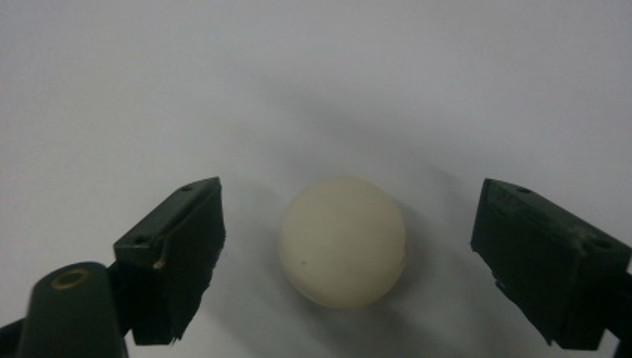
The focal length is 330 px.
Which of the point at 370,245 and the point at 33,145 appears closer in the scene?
the point at 370,245

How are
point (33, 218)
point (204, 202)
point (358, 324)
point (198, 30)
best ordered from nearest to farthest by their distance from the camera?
point (204, 202), point (358, 324), point (33, 218), point (198, 30)

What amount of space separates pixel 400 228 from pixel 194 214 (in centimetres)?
5.6

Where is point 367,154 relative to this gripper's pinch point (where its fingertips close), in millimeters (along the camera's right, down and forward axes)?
(13, -17, 25)

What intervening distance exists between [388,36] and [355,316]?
13.1cm

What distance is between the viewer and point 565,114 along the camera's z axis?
139 mm

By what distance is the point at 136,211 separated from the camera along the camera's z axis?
13.3cm

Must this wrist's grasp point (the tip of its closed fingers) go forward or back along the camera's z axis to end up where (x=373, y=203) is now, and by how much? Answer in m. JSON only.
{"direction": "back", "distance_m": 0.020}

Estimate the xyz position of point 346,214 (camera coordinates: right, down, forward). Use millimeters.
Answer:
(9, 10, 89)

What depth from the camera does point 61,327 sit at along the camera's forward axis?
0.158 feet

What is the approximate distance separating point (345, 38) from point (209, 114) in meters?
0.077

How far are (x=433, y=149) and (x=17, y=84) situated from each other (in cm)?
20.5

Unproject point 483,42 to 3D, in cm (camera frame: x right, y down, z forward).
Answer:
(8.2, -6.6, 15.7)

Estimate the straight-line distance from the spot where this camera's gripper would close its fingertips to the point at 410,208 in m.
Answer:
0.033

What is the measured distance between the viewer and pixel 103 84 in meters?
0.159

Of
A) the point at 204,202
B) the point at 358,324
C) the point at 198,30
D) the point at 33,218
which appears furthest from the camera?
the point at 198,30

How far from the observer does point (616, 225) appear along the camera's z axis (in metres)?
0.120

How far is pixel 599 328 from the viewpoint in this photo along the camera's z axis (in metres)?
0.062

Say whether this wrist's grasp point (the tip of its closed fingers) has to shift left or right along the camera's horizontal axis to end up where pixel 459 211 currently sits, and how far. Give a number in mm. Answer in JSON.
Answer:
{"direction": "right", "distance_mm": 47}

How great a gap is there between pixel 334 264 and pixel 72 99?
155 mm

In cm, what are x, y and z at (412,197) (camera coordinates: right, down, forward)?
(3.8, 0.8, 12.9)

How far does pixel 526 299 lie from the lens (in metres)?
0.073

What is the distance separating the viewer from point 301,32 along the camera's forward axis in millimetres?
166

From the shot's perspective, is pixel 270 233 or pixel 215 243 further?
pixel 270 233

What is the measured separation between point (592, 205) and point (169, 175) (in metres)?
0.170

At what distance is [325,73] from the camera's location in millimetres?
155

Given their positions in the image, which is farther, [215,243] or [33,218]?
[33,218]
